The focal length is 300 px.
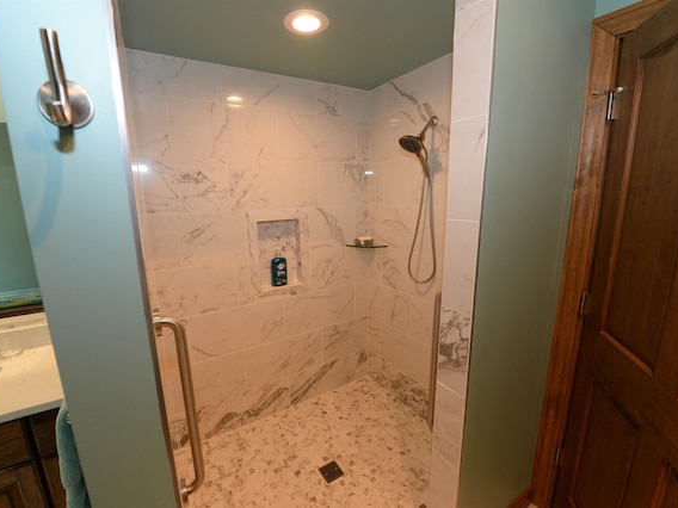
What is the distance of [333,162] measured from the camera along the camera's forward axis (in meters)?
2.01

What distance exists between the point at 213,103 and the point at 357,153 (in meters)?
0.97

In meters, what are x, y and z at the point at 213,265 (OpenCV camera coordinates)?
(-0.74, 0.07, 1.69)

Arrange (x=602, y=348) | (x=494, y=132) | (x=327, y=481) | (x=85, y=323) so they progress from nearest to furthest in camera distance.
1. (x=85, y=323)
2. (x=494, y=132)
3. (x=602, y=348)
4. (x=327, y=481)

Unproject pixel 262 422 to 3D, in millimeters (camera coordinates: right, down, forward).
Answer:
(-525, 1137, 1983)

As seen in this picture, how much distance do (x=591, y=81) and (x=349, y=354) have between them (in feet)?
6.72

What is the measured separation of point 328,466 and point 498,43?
2.03 m

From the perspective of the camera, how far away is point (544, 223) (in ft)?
3.80

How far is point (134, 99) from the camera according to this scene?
1.40m

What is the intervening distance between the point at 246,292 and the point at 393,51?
156 cm

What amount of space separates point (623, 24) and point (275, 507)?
242 centimetres

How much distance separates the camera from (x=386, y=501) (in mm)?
1490

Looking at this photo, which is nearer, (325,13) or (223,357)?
(325,13)

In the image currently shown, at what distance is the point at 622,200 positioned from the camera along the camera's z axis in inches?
41.1

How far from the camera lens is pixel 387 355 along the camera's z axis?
7.47ft

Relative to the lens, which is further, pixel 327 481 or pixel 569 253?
pixel 327 481

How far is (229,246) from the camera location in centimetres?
173

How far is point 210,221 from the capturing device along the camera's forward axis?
5.42 ft

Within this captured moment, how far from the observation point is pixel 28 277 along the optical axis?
130 centimetres

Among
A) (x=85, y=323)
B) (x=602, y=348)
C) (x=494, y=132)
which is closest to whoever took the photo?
(x=85, y=323)

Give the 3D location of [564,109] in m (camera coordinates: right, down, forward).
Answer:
(0.80, -0.52, 1.10)

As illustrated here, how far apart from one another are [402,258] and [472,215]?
111 cm

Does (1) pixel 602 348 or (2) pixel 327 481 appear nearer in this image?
(1) pixel 602 348
